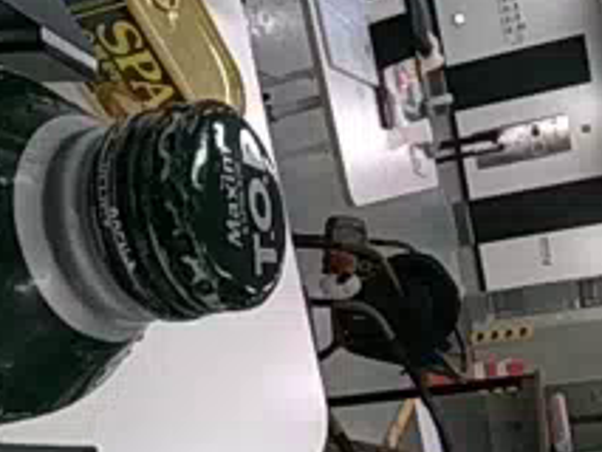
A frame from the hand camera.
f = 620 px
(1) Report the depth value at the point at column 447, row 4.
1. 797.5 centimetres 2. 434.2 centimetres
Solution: 1
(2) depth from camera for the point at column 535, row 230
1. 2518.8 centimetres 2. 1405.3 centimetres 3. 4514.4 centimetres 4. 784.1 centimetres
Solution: 4
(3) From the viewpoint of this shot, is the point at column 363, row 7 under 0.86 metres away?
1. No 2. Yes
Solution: 1
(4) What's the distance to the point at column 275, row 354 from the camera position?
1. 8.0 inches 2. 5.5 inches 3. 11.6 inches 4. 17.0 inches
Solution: 4
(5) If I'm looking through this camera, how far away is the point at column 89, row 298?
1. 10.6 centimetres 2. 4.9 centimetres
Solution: 1
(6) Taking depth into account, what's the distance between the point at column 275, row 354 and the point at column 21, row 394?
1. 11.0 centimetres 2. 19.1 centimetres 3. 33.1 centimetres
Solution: 3
